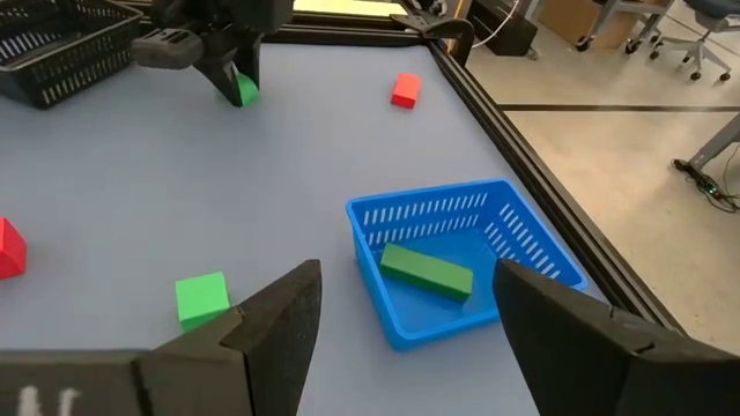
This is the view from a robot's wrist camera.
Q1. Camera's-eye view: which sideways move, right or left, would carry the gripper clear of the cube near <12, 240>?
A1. Right

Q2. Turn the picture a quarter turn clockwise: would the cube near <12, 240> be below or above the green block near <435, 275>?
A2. Above

